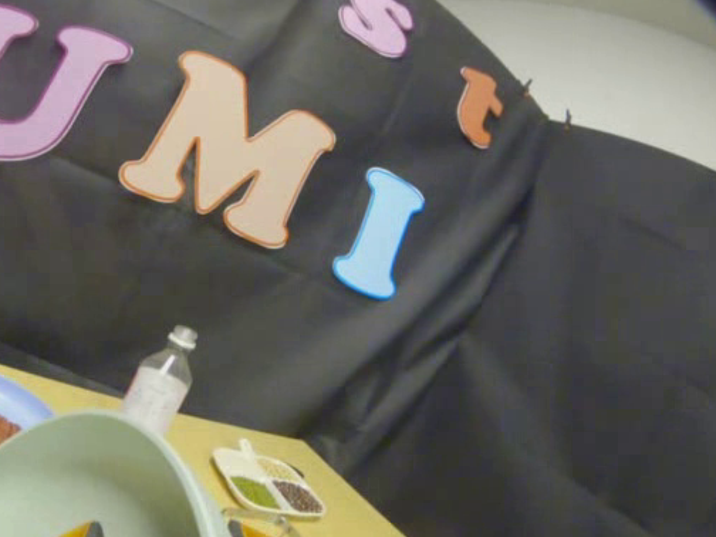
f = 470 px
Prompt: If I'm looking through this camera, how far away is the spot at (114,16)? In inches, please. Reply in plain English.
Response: Estimated at 25.2 inches.

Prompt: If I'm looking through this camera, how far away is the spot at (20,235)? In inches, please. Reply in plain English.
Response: Estimated at 22.8 inches.

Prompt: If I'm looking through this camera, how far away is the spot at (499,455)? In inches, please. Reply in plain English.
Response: Estimated at 40.9 inches.

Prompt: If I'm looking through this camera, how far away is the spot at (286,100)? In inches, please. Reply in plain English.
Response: Estimated at 34.4 inches.

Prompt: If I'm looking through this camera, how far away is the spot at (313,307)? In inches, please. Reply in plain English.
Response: Estimated at 37.0 inches.

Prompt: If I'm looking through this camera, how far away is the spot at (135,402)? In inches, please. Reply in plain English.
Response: Estimated at 16.3 inches.

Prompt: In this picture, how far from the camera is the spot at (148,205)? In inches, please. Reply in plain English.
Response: 28.1 inches from the camera.

